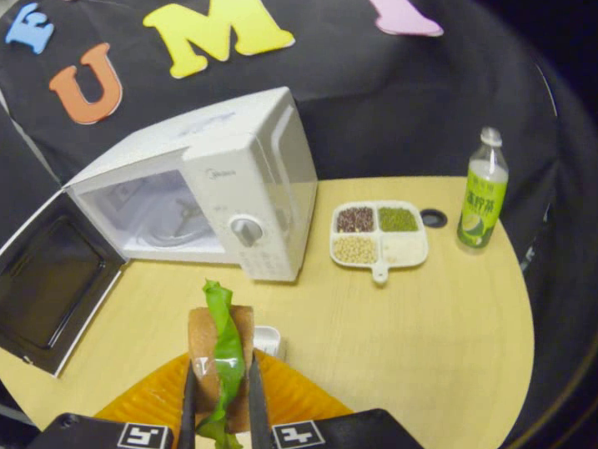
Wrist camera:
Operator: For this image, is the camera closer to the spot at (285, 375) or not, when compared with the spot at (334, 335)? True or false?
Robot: True
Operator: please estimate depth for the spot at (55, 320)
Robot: In this image, the depth of the spot at (55, 320) is roughly 32 cm.
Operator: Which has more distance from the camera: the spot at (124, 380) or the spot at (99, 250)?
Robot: As for the spot at (99, 250) and the spot at (124, 380), the farther away is the spot at (99, 250).
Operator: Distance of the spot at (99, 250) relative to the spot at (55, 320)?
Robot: The spot at (99, 250) lies at a distance from the spot at (55, 320) of about 20 cm.
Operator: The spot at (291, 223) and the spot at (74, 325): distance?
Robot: The spot at (291, 223) and the spot at (74, 325) are 48 cm apart.
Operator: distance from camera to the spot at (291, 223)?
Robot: The distance between the lens and the spot at (291, 223) is 37 cm.
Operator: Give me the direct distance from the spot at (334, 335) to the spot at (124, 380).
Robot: A straight line from the spot at (334, 335) to the spot at (124, 380) would be 33 cm long.
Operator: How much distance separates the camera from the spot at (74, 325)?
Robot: The distance between the lens and the spot at (74, 325) is 35 cm.
